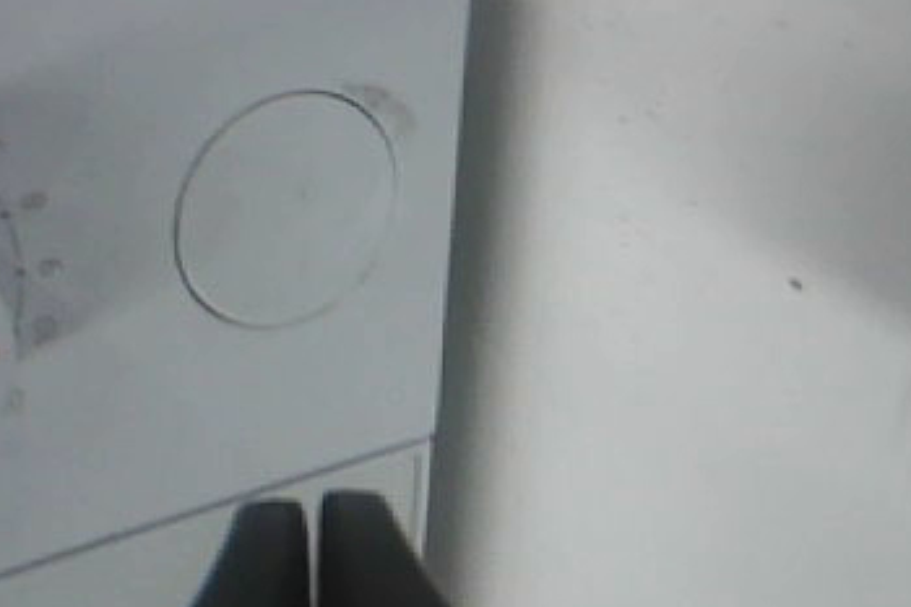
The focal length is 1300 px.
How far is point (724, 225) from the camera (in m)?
0.171
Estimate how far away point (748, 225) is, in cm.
16.7
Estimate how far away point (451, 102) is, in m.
0.181
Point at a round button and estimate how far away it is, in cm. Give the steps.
Pixel: (282, 207)
Edge pixels: (240, 324), (330, 91)
Size in the image = sqrt((330 - 240)^2 + (324 - 91)^2) = 250 px
Real size ≈ 3.5 cm
Distance = focal length * real size / size in the image = 1300 * 3.5 / 250 = 18.2 cm
